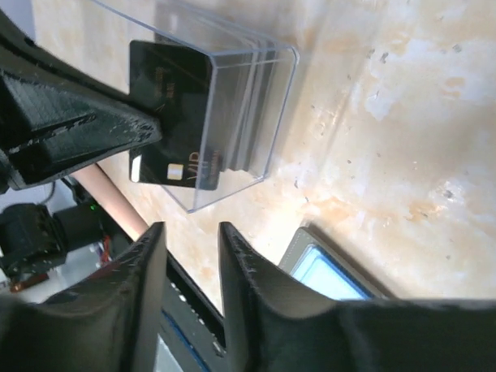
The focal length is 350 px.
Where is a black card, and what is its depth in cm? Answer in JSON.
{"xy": [169, 67], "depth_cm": 17.7}
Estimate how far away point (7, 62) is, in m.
0.162
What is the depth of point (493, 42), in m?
0.127
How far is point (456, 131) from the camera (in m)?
0.144
